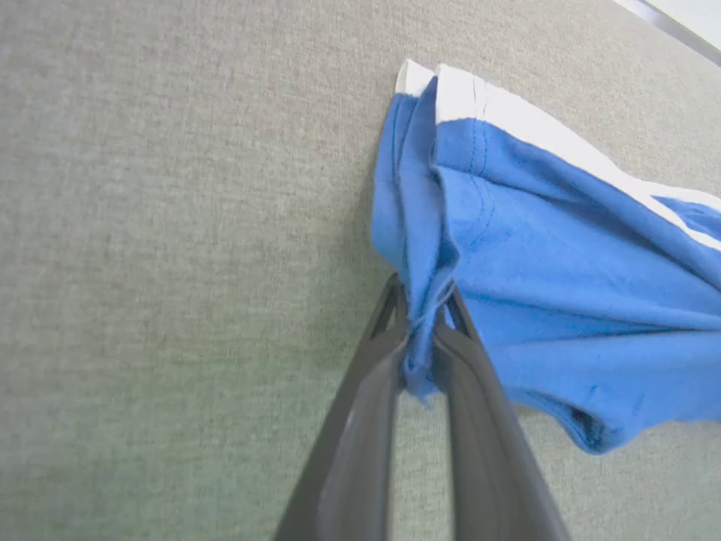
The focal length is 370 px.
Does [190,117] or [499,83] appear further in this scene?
[499,83]

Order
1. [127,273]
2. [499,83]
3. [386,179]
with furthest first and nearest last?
[499,83], [386,179], [127,273]

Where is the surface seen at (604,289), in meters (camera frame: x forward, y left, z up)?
(0.150, -0.107, -0.009)

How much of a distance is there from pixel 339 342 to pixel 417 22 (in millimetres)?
166

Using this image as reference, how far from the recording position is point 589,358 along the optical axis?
5.53 inches

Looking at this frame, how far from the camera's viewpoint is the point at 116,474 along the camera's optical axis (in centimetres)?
11.7

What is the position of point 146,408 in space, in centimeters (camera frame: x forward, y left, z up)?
(12.2, 6.5, -4.2)

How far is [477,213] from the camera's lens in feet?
0.425

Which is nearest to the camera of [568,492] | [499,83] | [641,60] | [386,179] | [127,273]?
[127,273]

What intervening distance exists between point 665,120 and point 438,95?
0.764 feet

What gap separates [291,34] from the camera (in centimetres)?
15.8

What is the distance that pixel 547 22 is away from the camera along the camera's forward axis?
0.739ft

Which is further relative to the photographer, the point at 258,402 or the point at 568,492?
the point at 568,492

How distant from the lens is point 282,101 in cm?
15.1

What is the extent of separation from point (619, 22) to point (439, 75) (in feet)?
0.798

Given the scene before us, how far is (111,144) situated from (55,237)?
0.035 meters

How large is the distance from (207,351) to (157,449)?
3.2cm

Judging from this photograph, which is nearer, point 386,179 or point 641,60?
point 386,179

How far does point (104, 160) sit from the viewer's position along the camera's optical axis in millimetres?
129

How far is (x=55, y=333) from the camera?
0.118 metres

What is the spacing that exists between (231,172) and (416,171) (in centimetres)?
6.9

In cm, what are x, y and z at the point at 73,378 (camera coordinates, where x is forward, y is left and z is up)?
(11.7, 8.4, -3.2)

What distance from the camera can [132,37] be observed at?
13.9 cm
